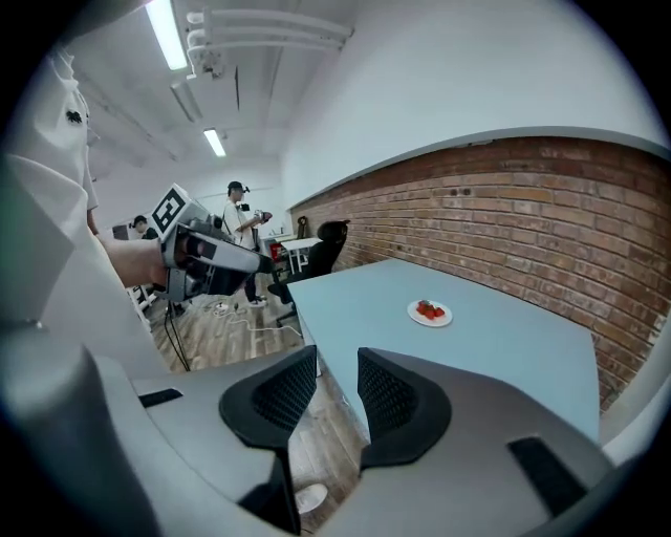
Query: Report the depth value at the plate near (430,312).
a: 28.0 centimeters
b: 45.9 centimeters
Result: b
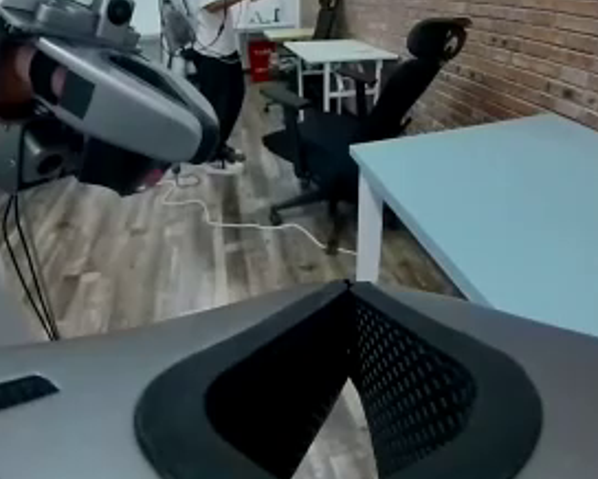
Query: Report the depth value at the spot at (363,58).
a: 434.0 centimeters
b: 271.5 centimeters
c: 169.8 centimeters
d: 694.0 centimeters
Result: c
